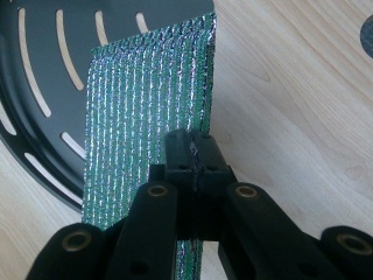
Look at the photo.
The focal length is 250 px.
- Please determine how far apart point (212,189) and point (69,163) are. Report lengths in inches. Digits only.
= 7.3
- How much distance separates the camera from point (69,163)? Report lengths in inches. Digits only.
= 8.9
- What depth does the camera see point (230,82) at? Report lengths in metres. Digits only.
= 0.235
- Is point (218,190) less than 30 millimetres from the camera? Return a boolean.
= false
